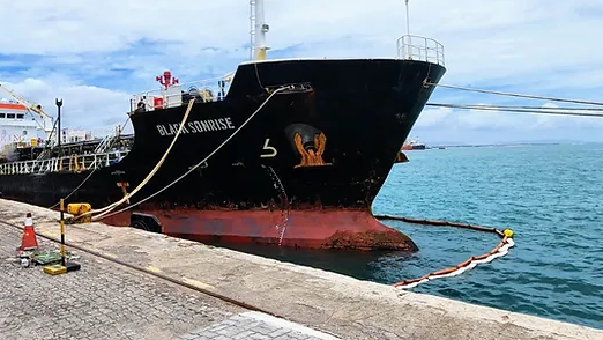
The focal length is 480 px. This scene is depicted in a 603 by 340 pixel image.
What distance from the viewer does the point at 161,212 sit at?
13268mm

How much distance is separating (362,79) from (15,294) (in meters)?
7.78

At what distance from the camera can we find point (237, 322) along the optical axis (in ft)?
14.4

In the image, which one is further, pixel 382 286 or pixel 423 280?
pixel 423 280

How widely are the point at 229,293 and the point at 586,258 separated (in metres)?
10.5

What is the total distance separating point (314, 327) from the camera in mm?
4254

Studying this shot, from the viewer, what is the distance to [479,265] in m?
11.3

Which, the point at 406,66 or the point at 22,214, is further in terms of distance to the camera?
the point at 22,214

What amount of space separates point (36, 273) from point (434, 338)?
5273 millimetres

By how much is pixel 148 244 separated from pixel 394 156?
21.4 ft

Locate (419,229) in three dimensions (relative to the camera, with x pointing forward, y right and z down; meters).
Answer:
(16.39, 3.98, 1.98)

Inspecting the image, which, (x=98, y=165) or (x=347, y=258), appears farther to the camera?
(x=98, y=165)

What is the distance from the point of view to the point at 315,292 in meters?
5.25

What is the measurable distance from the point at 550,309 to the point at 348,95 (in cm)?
566

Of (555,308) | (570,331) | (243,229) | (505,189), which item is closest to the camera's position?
(570,331)

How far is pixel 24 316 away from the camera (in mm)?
4763

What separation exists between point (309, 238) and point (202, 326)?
24.2 ft

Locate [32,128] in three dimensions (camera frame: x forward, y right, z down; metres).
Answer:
(29.66, -17.05, -2.61)

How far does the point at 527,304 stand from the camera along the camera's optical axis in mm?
8760

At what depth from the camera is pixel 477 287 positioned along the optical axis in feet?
31.8

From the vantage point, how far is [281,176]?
1152 centimetres

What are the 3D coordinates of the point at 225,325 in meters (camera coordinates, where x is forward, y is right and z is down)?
(4.33, -0.68, 1.38)

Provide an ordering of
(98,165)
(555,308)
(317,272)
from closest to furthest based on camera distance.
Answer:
(317,272)
(555,308)
(98,165)
